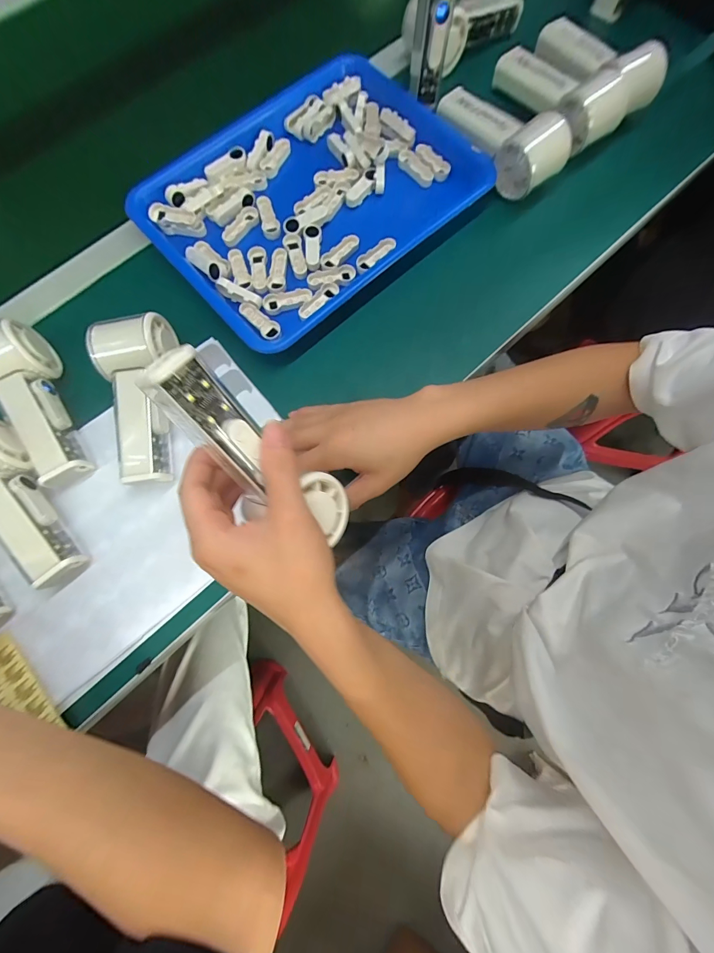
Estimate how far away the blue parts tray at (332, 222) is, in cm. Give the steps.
Opposite edges: (192, 285), (424, 104)
Real size ≈ 32.3 cm
Size in pixels = √((424 - 192)² + (285 - 104)²) = 294 px
Focal length ≈ 360 px
Distance from the camera = focal length · real size / size in pixels = 360 · 32.3 / 294 = 39.6 cm
